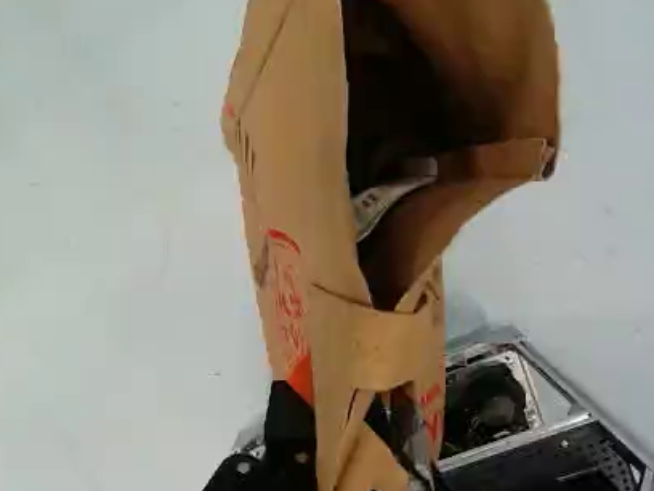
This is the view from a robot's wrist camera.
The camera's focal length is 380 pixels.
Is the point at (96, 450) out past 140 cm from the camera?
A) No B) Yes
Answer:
A)
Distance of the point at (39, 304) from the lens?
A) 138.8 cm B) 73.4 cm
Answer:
B)
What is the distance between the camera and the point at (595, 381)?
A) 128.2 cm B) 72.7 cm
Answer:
B)
